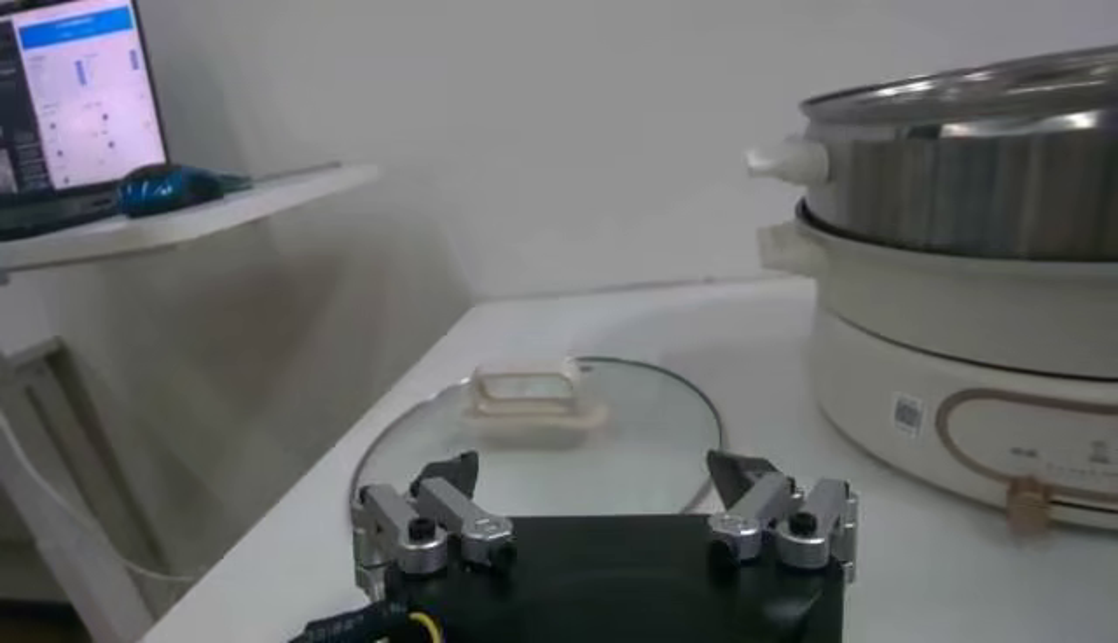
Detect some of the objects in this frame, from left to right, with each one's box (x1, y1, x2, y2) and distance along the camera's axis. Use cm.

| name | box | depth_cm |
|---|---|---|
| black laptop | [0, 0, 166, 241] | 74.4 |
| blue computer mouse | [117, 164, 250, 217] | 45.2 |
| glass pot lid | [355, 356, 723, 515] | 44.9 |
| white electric cooker | [746, 49, 1118, 531] | 27.4 |
| stainless steel steamer pot | [748, 47, 1118, 262] | 24.5 |
| glass pot lid | [802, 45, 1118, 129] | 42.0 |

